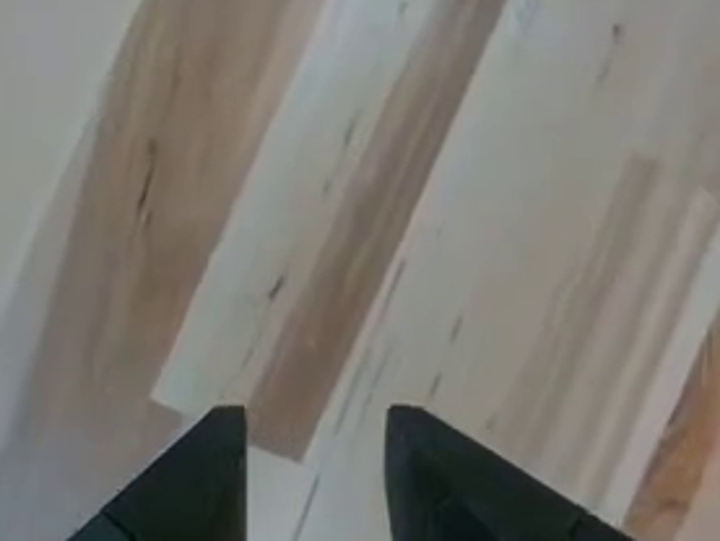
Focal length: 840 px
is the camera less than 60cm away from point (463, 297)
Yes.
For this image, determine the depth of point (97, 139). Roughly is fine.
Approximately 21cm.
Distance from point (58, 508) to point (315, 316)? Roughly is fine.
Approximately 9cm.
